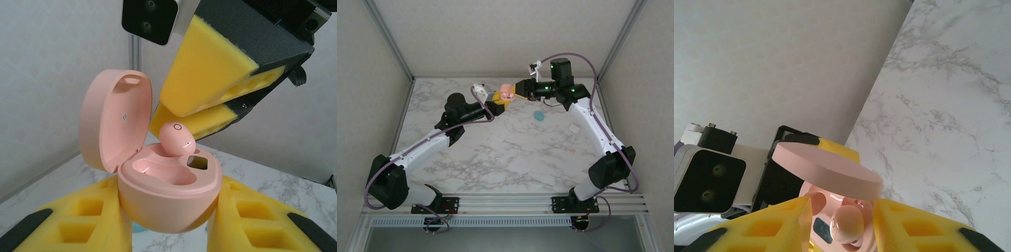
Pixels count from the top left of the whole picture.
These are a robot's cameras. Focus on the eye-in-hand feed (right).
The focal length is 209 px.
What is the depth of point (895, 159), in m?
0.546
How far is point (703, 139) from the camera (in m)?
0.150
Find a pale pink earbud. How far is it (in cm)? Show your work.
Pixel: (848, 224)
Edge pixels: (830, 221), (864, 228)
Apparent size = √((864 − 830)² + (228 − 221)²) = 35 px
Actual size ≈ 1.6 cm
Depth = focal length × actual size / apparent size = 209 × 1.6 / 35 = 9.6 cm
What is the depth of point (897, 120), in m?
0.585
